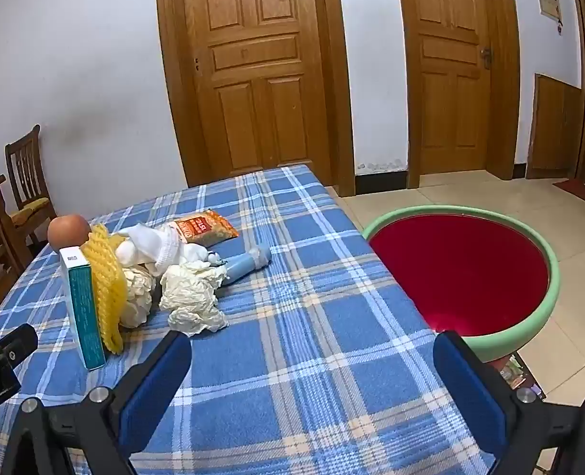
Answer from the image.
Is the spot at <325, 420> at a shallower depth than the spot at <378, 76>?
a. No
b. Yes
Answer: b
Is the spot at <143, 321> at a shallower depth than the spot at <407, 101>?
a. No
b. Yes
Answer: b
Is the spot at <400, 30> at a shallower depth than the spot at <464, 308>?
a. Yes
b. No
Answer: b
